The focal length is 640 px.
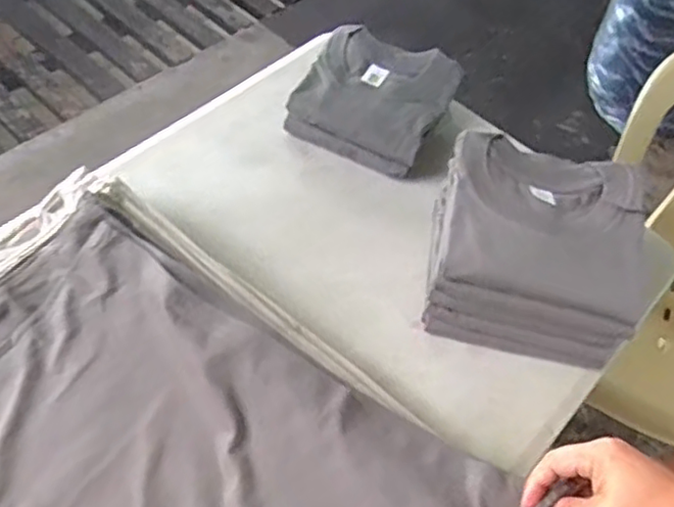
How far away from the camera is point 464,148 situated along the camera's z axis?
69.1 centimetres

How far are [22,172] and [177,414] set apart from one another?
1357 millimetres

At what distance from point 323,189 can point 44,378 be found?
14.94 inches

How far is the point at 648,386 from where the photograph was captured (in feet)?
3.59

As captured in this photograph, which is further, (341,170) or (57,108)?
(57,108)

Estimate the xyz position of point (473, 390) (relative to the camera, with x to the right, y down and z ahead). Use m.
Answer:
(0.144, 0.145, 0.673)

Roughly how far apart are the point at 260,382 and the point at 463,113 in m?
0.55

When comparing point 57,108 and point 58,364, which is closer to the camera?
point 58,364

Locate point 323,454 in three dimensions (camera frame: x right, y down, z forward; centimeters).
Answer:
(-1.2, 17.1, 54.5)

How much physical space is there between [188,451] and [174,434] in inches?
0.79

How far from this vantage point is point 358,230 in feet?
2.52

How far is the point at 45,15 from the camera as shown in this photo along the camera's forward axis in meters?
2.34

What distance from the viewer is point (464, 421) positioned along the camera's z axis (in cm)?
65.5

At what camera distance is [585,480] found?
0.51 meters

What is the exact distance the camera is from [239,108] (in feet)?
2.94

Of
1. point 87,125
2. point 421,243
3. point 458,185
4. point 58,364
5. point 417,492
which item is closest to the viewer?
point 417,492

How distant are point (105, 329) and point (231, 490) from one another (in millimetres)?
194

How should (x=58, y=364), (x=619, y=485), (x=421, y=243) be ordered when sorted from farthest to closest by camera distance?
(x=421, y=243) → (x=58, y=364) → (x=619, y=485)

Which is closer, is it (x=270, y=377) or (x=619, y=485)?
(x=619, y=485)

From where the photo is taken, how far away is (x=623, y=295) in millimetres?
593

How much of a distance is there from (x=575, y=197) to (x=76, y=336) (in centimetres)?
52.1

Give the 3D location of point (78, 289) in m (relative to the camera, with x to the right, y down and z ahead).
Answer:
(-0.252, 0.035, 0.623)

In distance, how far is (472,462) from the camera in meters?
0.55
